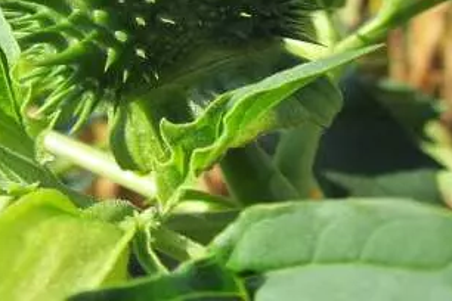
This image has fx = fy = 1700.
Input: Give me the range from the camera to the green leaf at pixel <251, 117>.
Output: 20.8cm
